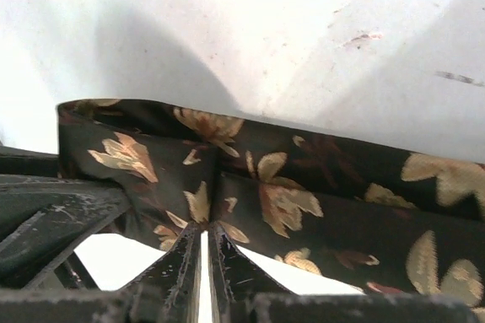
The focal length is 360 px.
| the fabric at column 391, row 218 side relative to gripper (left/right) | right |
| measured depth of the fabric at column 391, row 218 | 11.6 cm |
